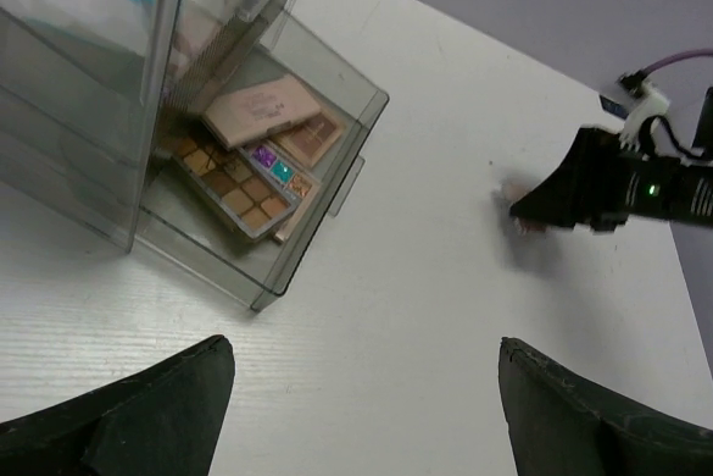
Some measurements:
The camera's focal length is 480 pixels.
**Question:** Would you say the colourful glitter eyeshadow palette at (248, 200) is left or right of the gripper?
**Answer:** Hmm, left.

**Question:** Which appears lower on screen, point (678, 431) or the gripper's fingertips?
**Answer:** Point (678, 431) is lower in the camera image.

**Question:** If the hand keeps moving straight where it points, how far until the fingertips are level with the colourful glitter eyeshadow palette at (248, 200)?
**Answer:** About 208 millimetres, forward only.

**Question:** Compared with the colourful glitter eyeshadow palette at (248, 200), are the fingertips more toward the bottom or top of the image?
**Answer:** The fingertips are closer to the bottom edge than the colourful glitter eyeshadow palette at (248, 200).

